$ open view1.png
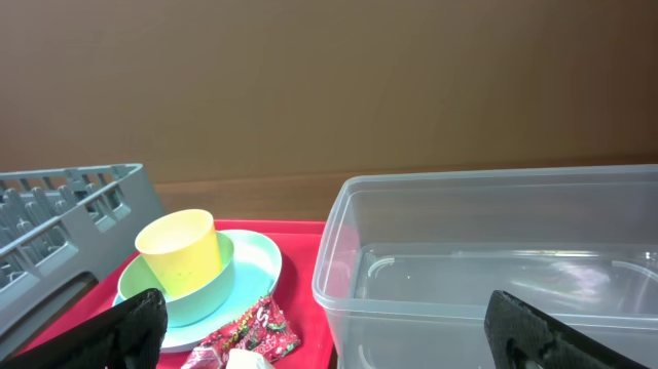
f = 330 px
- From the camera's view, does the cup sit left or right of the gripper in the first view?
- Left
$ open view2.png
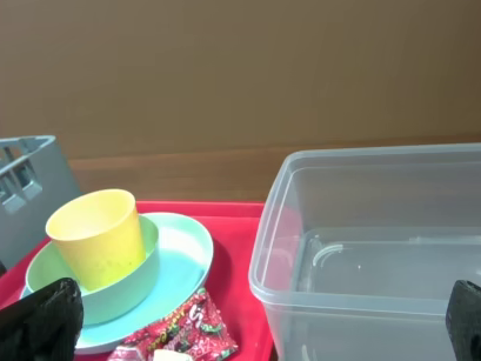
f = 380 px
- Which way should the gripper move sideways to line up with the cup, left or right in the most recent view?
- Left
